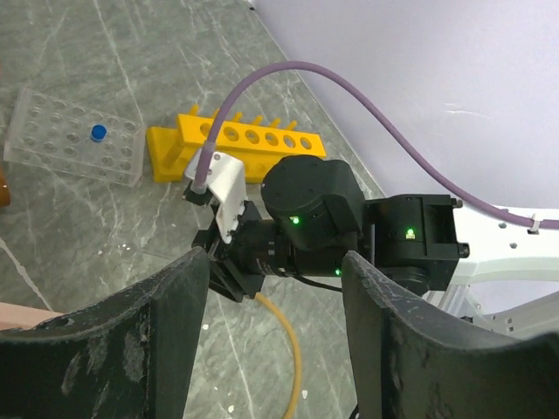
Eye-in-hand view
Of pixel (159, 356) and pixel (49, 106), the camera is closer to pixel (159, 356).
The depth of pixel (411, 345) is 6.4 cm.
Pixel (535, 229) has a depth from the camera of 29.1 cm.
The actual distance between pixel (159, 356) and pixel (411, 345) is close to 6.1 cm.
